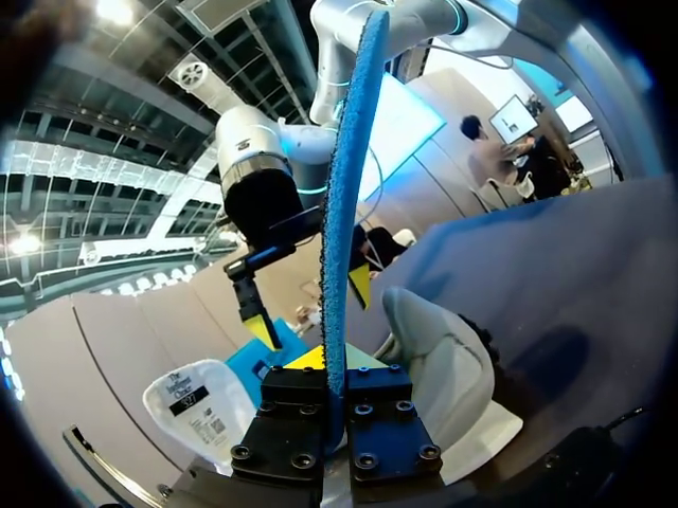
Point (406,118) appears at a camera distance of 4.7 ft.
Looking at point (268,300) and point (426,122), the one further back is point (268,300).
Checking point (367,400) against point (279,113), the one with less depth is point (367,400).
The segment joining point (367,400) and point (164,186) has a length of 16.8 ft.
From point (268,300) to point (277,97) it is 16.0 ft.
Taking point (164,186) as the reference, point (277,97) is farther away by 3.1 ft.
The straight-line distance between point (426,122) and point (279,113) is 15.7 ft.
